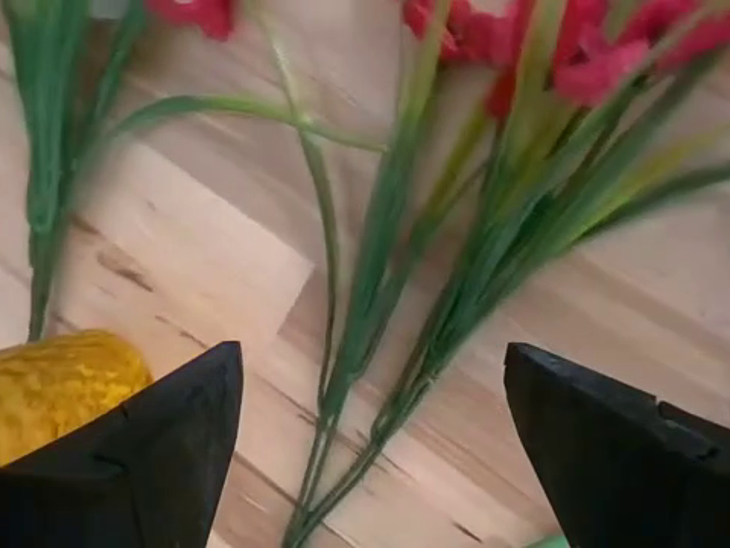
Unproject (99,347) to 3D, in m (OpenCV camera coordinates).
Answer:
(-0.111, 0.031, 0.199)

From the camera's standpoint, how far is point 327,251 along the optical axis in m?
0.171

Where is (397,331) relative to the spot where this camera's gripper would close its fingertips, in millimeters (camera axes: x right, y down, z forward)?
(7, 1, 59)

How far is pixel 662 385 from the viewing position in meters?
0.145

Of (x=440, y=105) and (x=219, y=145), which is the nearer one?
(x=440, y=105)

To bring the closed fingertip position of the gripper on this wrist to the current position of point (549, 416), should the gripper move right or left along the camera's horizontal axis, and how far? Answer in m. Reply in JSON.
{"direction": "right", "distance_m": 0.029}

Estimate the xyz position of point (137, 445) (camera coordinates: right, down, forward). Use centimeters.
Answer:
(-2.9, 2.2, 6.1)

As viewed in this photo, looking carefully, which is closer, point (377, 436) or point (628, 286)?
point (628, 286)

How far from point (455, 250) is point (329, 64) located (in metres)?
0.072

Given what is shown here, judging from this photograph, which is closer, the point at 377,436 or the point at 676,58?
the point at 676,58

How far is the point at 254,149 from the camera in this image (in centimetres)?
17.2

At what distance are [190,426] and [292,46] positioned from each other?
0.430ft

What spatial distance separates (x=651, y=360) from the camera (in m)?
0.145

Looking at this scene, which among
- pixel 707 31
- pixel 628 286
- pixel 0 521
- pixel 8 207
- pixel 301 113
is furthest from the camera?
pixel 8 207

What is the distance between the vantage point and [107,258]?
204 mm

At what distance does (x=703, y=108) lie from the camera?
130 mm

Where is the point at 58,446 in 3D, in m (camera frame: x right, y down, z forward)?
(-0.039, 0.022, 0.060)

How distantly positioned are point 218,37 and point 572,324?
149 millimetres

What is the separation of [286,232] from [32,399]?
107 mm

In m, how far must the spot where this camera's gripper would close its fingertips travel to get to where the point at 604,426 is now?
0.047

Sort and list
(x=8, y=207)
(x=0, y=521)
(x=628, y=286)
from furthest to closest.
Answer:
(x=8, y=207) > (x=628, y=286) > (x=0, y=521)

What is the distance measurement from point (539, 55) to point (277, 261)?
10.5 centimetres

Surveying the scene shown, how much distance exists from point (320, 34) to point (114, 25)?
0.086m

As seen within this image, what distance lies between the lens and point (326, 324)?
6.96 inches

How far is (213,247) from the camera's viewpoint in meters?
0.186

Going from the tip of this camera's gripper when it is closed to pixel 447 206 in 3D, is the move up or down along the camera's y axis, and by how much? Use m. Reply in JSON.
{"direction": "up", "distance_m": 0.040}

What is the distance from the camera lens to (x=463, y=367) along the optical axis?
16.3 centimetres
